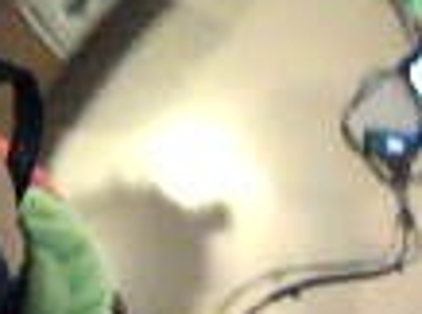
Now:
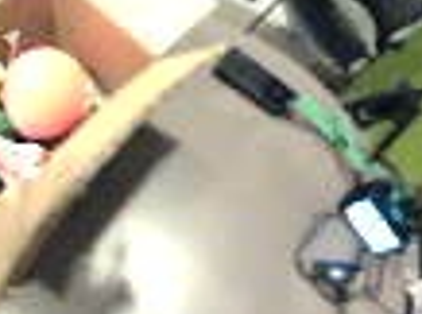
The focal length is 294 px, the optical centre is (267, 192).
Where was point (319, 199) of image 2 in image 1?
[375, 53]
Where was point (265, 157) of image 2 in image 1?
[302, 3]
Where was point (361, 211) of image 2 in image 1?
out of view
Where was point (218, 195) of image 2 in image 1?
[241, 46]
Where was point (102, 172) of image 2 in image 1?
[99, 32]
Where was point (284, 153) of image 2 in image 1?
[328, 0]
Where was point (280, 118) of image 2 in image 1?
out of view
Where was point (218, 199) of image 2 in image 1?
[241, 51]
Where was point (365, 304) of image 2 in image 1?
out of view
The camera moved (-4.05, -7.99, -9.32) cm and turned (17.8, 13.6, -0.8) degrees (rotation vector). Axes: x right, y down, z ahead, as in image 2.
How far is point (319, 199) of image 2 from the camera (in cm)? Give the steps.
Same point in image 1: (375, 53)
Lens distortion: too large to triangulate
Estimated depth ≈ 57.4 cm
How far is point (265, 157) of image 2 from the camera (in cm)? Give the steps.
Same point in image 1: (302, 3)
Lens distortion: too large to triangulate
Estimated depth ≈ 53.7 cm
